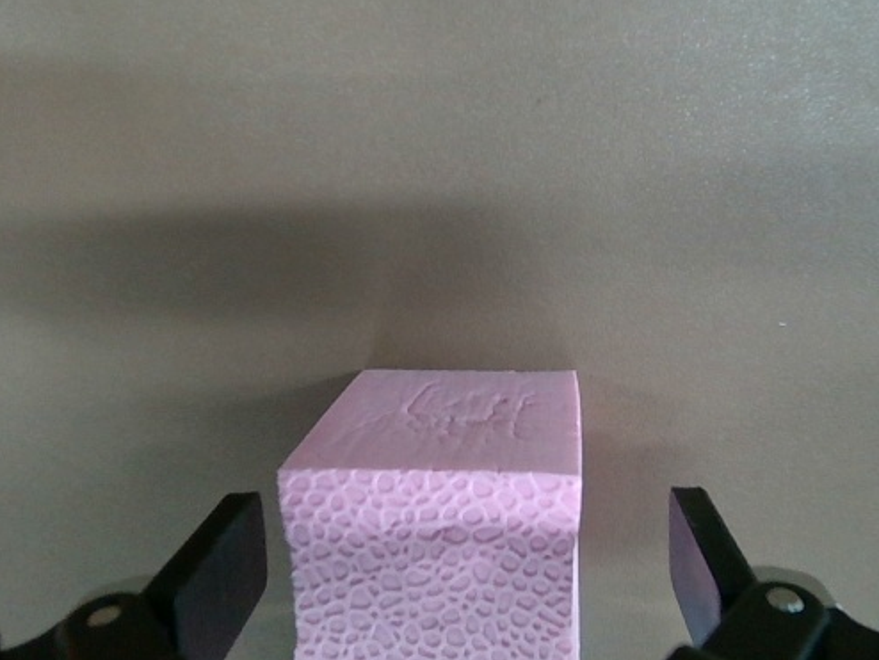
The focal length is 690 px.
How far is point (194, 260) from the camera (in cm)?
19.1
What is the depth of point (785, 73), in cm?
17.4
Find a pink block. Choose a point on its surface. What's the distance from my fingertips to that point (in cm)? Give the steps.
Where the fingertips would meet: at (468, 502), depth: about 16.4 cm
Pink block: at (431, 490), depth: about 13.1 cm
Forward = object depth - fingertip depth = 13.1 - 16.4 = -3.3 cm
Right of the fingertips: about -0.5 cm
Down from the fingertips: about -1.4 cm
Distance = sqrt(forward^2 + right^2 + down^2) = sqrt((-3.3)^2 + (-0.5)^2 + (-1.4)^2) = 3.6 cm
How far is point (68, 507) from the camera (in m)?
0.205
